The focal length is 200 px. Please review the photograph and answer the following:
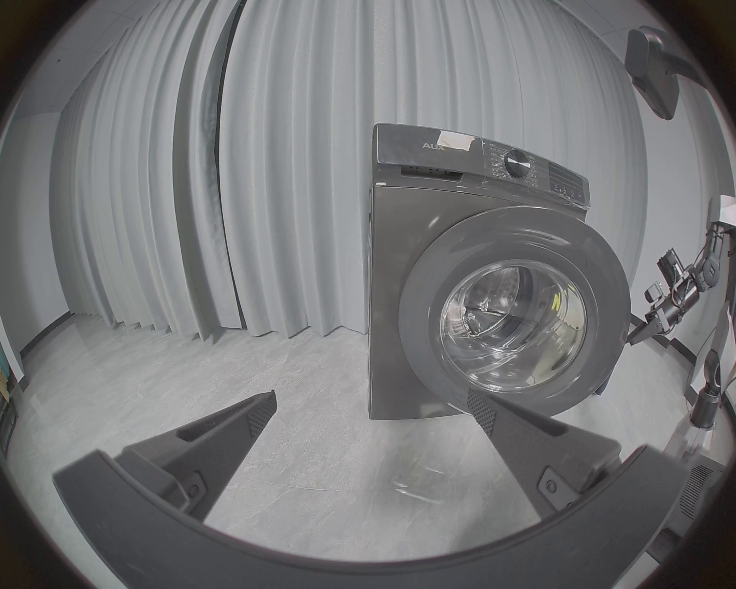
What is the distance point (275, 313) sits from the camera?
1.03m

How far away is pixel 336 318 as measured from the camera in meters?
1.11

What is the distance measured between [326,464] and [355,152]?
1.15 m

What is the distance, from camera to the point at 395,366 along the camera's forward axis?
518 mm

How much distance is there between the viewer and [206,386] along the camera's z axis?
70.4 cm

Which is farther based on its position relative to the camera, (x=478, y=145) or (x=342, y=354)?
(x=342, y=354)

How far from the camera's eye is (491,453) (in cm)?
47.9

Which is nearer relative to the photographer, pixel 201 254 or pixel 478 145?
pixel 478 145

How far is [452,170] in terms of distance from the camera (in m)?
0.32

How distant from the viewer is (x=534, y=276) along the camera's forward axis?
423 millimetres

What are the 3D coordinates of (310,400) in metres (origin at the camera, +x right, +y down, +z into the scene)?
(-0.224, 0.421, 0.711)

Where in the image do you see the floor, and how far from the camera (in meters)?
[322,430], 0.598 meters

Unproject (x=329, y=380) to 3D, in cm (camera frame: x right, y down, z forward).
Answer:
(-16.7, 37.6, 82.0)

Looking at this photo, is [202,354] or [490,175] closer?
[490,175]

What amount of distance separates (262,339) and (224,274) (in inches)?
16.51

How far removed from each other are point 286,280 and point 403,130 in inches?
33.67

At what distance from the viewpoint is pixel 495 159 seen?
1.016 ft

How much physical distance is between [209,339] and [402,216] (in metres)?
1.30
